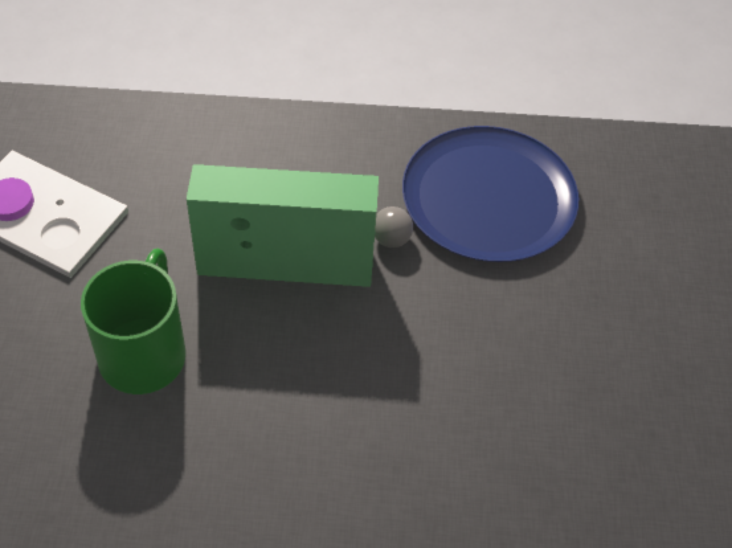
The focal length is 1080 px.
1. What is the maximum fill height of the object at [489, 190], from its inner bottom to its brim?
1.1 centimetres
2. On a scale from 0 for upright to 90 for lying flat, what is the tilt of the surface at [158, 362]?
0°
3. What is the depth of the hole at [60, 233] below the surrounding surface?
0.6 centimetres
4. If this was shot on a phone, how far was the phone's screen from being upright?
55°
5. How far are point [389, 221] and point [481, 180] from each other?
13.2 centimetres
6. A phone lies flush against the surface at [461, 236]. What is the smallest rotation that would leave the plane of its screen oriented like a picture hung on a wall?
90°
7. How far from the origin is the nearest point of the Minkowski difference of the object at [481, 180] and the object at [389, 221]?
0.6 centimetres
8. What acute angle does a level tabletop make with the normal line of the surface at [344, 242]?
0°
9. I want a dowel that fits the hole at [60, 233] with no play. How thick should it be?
3.8 centimetres
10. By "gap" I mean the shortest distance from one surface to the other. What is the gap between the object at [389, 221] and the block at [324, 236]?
0.5 centimetres
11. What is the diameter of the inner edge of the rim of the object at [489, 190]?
17.2 centimetres
